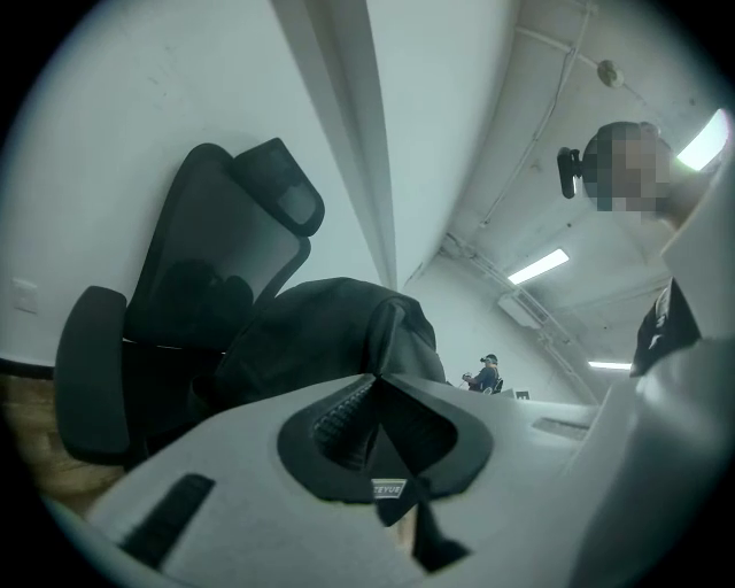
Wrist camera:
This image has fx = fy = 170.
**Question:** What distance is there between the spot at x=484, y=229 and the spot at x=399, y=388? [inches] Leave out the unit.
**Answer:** 131.7

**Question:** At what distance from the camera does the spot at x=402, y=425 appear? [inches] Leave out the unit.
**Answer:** 3.2

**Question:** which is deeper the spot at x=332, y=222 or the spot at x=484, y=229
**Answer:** spot at x=484, y=229

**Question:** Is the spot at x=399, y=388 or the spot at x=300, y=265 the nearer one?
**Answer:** spot at x=399, y=388

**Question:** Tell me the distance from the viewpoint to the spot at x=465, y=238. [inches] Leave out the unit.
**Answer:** 121.6

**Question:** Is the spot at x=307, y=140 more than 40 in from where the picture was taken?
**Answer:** No

